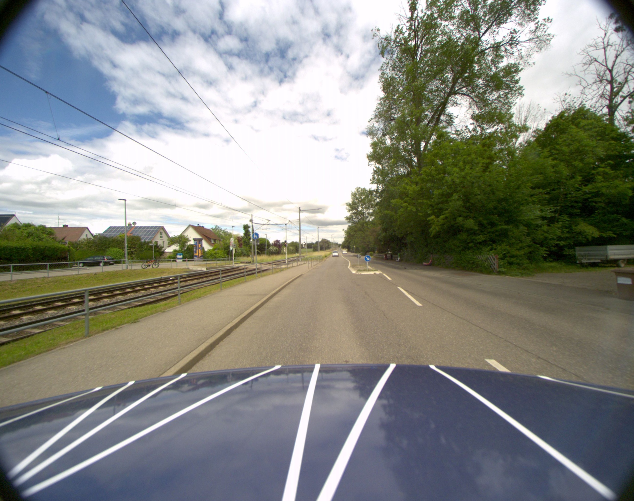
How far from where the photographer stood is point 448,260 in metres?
17.7

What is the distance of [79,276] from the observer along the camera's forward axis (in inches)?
618

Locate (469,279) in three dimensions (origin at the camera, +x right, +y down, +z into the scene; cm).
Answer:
(830, 148, 1220)

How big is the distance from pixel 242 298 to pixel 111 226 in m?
75.3

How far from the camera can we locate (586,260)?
1452cm

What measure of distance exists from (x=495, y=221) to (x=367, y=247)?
43358 millimetres

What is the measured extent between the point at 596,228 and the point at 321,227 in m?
59.7

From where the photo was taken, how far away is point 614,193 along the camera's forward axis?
14.7 metres

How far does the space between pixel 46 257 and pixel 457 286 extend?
33.3 m

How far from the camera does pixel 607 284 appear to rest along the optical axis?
9.62m

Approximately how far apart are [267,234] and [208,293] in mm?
46259

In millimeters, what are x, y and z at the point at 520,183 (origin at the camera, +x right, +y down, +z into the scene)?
(12404, -4260, 13634)

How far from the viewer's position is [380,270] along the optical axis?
680 inches

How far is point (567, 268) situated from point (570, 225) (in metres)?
3.84

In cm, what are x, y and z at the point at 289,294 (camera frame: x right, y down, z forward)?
(-111, 161, 860)

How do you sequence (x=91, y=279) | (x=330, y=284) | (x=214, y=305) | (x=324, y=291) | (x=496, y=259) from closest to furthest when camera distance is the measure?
(x=214, y=305) → (x=324, y=291) → (x=330, y=284) → (x=496, y=259) → (x=91, y=279)

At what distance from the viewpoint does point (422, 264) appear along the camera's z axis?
22.5 meters

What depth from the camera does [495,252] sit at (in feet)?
43.8

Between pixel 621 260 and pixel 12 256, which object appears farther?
pixel 12 256

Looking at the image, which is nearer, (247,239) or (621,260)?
(621,260)

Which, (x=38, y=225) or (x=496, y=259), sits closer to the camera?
(x=496, y=259)

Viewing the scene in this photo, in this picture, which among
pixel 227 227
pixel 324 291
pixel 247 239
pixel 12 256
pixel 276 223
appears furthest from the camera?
pixel 227 227

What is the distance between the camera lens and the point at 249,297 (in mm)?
7717
